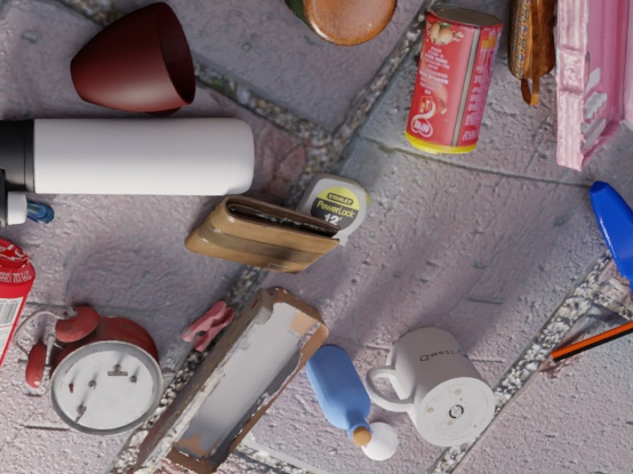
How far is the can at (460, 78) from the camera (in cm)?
94.7
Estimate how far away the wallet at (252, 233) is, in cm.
97.6
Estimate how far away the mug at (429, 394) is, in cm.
107.5
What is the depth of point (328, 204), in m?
1.001
